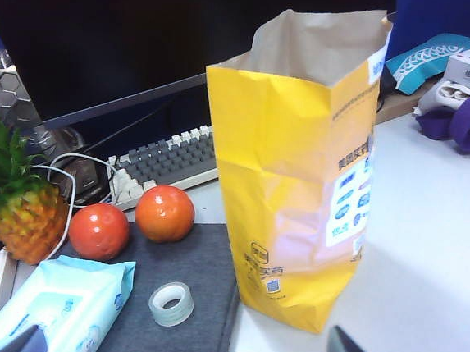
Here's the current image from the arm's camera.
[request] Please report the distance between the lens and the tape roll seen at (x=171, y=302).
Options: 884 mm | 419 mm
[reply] 419 mm
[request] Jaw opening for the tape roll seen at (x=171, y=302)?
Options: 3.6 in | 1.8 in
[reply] 1.8 in
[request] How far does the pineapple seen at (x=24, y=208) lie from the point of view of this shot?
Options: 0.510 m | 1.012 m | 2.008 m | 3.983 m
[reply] 0.510 m
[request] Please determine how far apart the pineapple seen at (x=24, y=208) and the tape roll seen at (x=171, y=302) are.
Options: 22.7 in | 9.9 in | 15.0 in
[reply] 9.9 in
